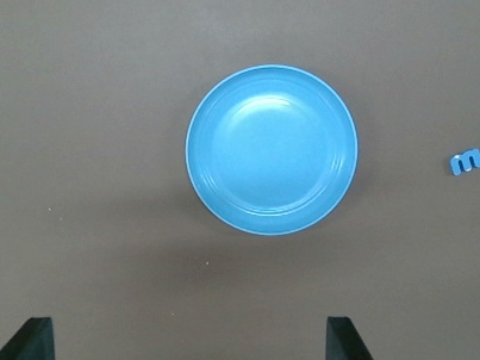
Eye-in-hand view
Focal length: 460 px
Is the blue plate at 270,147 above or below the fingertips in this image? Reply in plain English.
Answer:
In the image, the blue plate at 270,147 is above the fingertips.
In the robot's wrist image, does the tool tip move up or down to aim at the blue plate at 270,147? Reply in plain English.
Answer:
Camera frame says up.
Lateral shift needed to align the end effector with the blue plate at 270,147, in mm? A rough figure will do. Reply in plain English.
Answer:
69mm right.
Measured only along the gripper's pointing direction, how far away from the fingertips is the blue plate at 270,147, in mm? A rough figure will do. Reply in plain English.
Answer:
388mm more.
